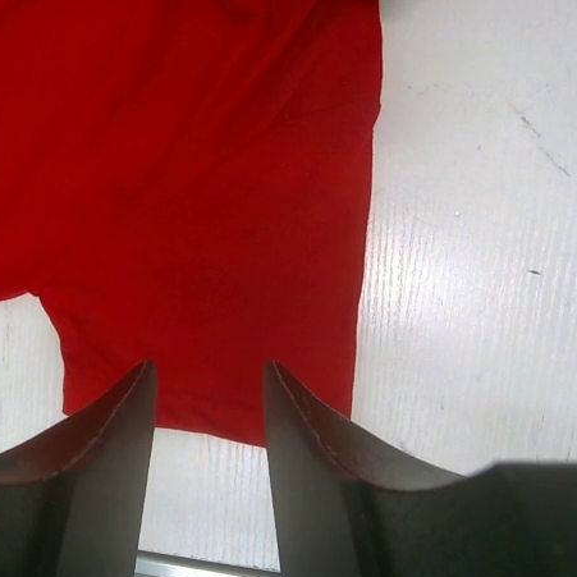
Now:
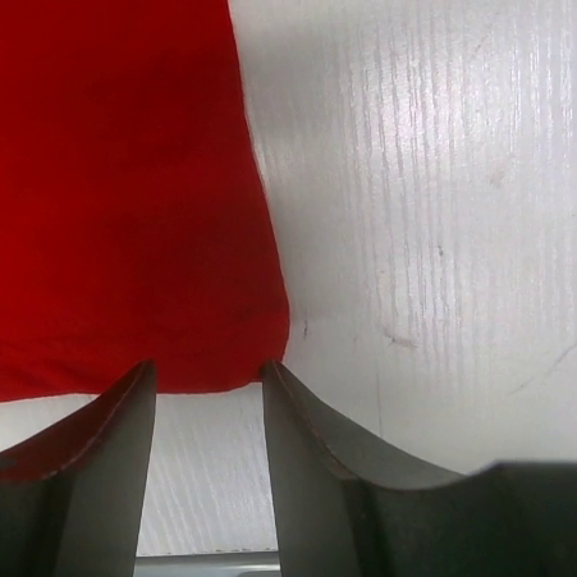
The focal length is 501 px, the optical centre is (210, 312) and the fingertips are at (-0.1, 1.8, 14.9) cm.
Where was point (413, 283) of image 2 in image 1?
[422, 421]
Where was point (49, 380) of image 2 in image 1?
[190, 421]
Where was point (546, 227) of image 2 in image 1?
[499, 409]
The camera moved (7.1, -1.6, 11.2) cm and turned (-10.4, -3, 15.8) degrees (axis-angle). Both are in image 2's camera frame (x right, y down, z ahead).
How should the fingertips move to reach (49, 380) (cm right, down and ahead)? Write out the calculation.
Match in image 1: (190, 421)
Lens distortion: small
Corrected for the turn = (190, 421) rotated by (10.4, 3, -15.8) degrees = (234, 327)
Disparity in x = 234 − 49 = 185 px
Pixels from centre = 234 − 210 = 24 px
Depth = (focal length × move right − pixels from centre × move ahead) / disparity = (501 × 7.1 − 24 × 11.2) / 185 = (3557.1 − 268.8) / 185 = 3288.3 / 185 = 17.8 cm
Right of the camera = (x − centre x) × depth / focal length = (49 − 210) × 17.8 / 501 = -5.7 cm
Down from the camera = (y − centre y) × depth / focal length = (380 − 312) × 17.8 / 501 = 2.4 cm
Offset = (right, down, depth) − fingertips = (-5.7, 2.4, 17.8) − (-0.1, 1.8, 14.9) = (-5.6, 0.6, 2.9) cm
Between the fingers? no
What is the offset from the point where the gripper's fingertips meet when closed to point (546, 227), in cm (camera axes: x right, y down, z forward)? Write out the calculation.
Match in image 1: (499, 409)
Lens distortion: small
Corrected for the turn = (499, 409) rotated by (10.4, 3, -15.8) degrees = (537, 232)
Disparity in x = 537 − 546 = -9 px, too small to triangulate
Estimated depth ≈ 13.9 cm
Right of the camera ≈ 9.5 cm
Down from the camera ≈ -2.4 cm
Offset = (right, down, depth) − fingertips = (9.5, -2.4, 13.9) − (-0.1, 1.8, 14.9) = (9.6, -4.2, -1.0) cm
Between the fingers? no
